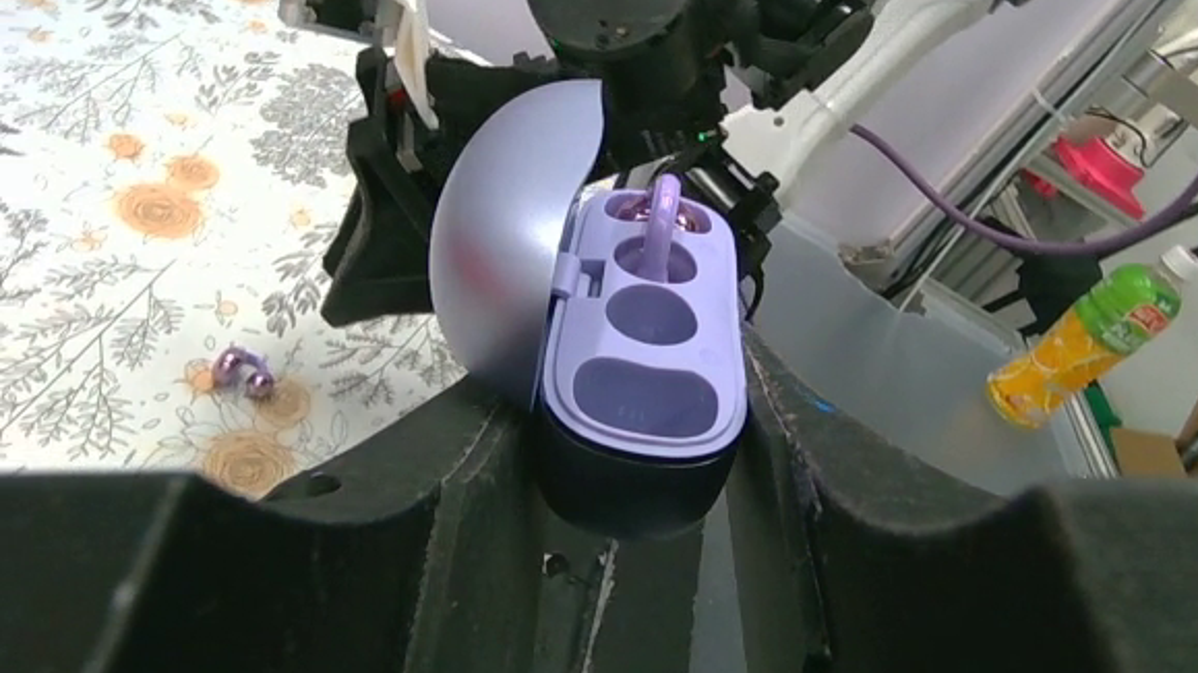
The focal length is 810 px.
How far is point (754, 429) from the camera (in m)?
0.097
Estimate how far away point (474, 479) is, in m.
0.078
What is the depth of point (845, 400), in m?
0.670
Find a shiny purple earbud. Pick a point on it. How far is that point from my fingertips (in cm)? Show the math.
Where the fingertips would meet: pixel (638, 335), depth ≈ 14.9 cm
Shiny purple earbud: pixel (236, 359), depth ≈ 40.9 cm
Forward = object depth - fingertip depth = 40.9 - 14.9 = 26.0 cm
Right of the fingertips ≈ -20.6 cm
Down from the fingertips ≈ 4.4 cm
Total distance = √(forward² + right² + down²) = √(26.0² + (-20.6)² + 4.4²) = 33.5 cm
